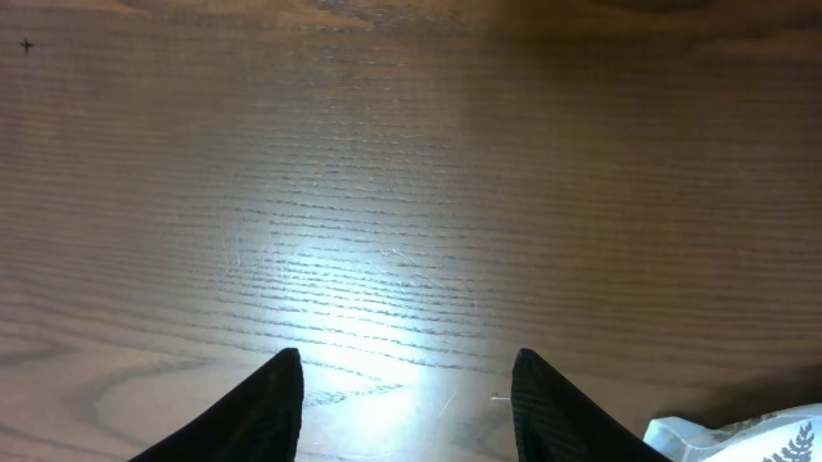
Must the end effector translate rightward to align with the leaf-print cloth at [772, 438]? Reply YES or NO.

YES

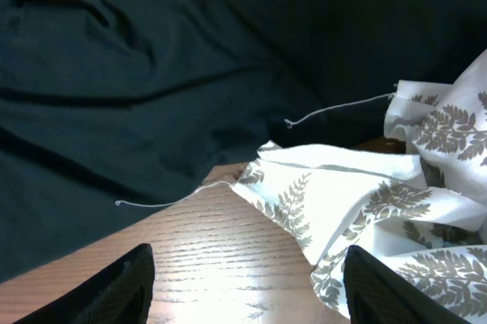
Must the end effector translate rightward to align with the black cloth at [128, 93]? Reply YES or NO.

NO

